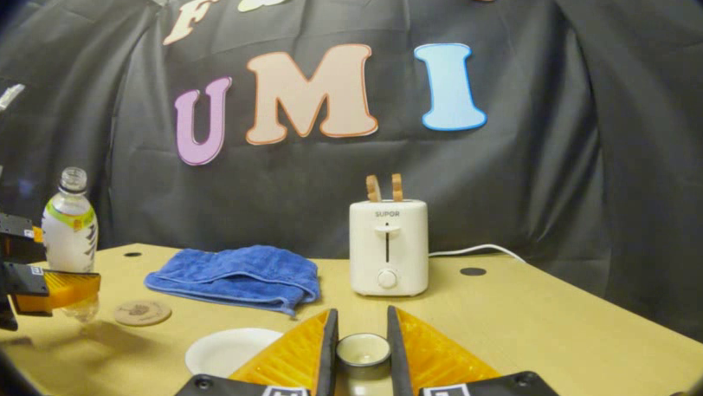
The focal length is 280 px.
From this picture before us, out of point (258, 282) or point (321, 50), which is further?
point (321, 50)

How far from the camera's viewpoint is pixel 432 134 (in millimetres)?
754

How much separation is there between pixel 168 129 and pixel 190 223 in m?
0.424

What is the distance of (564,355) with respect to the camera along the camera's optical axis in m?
0.191

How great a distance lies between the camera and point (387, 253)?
457 millimetres

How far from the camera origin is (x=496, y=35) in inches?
26.76

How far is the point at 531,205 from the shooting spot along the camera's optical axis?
2.292 ft

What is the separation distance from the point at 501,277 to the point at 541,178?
1.267 ft

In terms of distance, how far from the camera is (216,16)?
0.832 metres

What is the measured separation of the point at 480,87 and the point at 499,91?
2.40 inches

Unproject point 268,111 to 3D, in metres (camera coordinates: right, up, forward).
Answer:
(-0.255, 0.300, 0.788)

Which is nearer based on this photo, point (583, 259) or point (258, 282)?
point (258, 282)

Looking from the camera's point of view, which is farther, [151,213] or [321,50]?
[151,213]

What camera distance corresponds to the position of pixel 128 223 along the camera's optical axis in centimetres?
81.7

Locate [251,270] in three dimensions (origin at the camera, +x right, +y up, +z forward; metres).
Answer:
(-0.179, -0.146, 0.458)

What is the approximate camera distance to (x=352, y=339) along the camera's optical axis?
120mm

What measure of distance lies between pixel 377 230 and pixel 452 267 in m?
0.304
